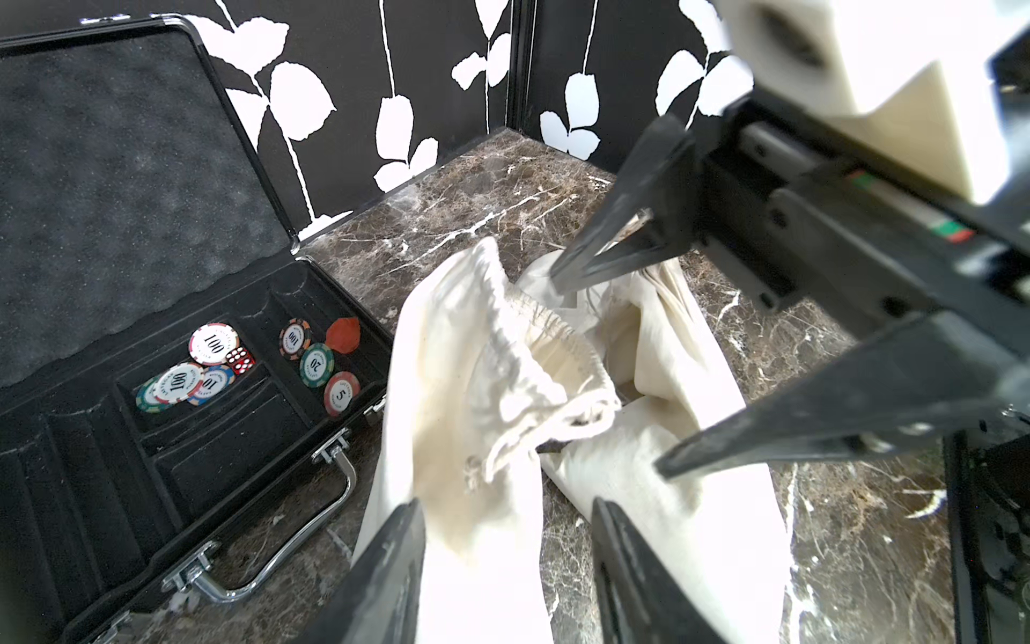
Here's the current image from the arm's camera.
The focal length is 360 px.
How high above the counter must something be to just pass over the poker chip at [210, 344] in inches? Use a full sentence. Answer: Measured up from the counter, the highest point of the poker chip at [210, 344] is at 1.1 inches.
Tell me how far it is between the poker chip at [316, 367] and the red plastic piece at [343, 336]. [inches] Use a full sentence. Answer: The distance from the poker chip at [316, 367] to the red plastic piece at [343, 336] is 1.6 inches.
